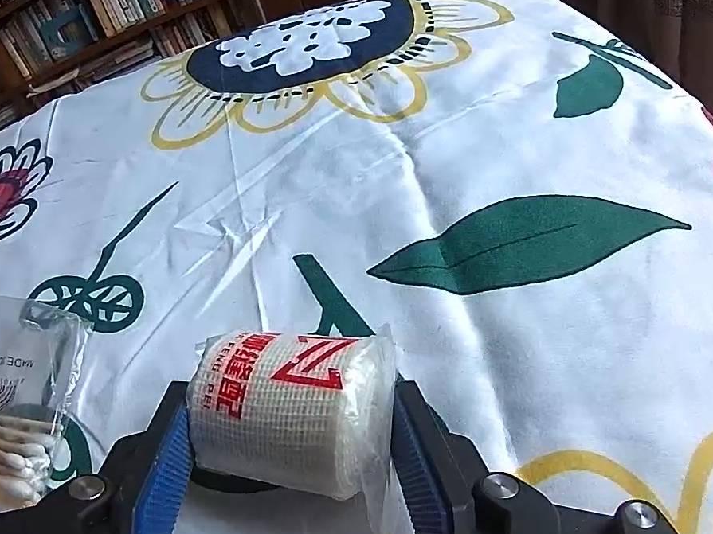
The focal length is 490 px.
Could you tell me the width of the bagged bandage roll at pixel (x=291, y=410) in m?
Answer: 0.046 metres
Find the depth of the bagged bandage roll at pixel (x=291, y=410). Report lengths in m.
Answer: 0.099 metres
